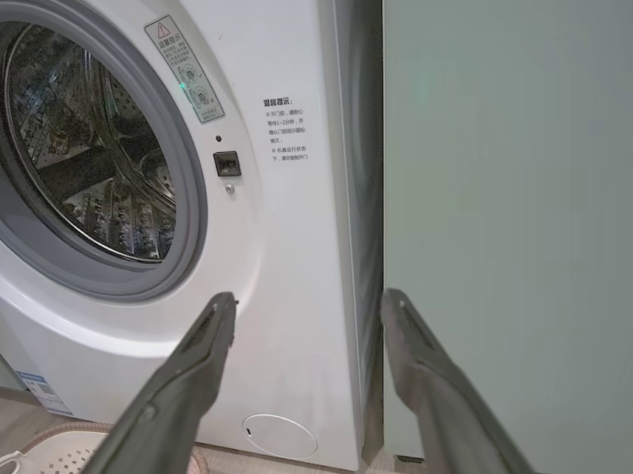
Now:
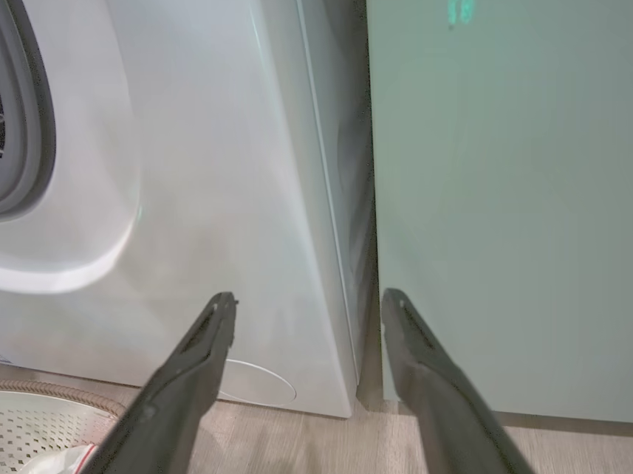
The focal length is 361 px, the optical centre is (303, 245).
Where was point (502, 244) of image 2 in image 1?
[452, 342]
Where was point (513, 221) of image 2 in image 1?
[456, 330]
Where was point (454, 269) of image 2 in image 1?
hidden
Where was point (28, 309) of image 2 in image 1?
[121, 368]
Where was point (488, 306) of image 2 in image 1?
hidden
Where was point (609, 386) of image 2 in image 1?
[538, 442]
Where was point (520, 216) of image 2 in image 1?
[460, 327]
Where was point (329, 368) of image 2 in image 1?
[344, 424]
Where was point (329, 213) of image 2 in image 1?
[354, 317]
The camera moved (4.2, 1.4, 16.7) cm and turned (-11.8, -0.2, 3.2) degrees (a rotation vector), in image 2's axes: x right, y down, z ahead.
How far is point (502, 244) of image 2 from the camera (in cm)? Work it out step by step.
Match in image 1: (452, 342)
Lens distortion: small
Without the rotation = (452, 342) rotated by (11.8, 0.2, -3.2) degrees = (452, 257)
Shift in x = 452 - 502 = -50 px
Pixels from centre = 452 - 303 = 149 px
Depth = (focal length · move right - pixels from centre · move ahead) / shift = (361 · 4.2 - 149 · 16.7) / (-50) = (1516.2 - 2488.3) / (-50) = -972.1 / (-50) = 19.4 cm
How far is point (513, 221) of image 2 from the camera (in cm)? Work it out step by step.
Match in image 1: (456, 330)
Lens distortion: small
Without the rotation = (456, 330) rotated by (11.8, 0.2, -3.2) degrees = (456, 246)
Shift in x = 456 - 513 = -57 px
Pixels from centre = 456 - 303 = 153 px
Depth = (focal length · move right - pixels from centre · move ahead) / shift = (361 · 4.2 - 153 · 16.7) / (-57) = (1516.2 - 2555.1) / (-57) = -1038.9 / (-57) = 18.2 cm
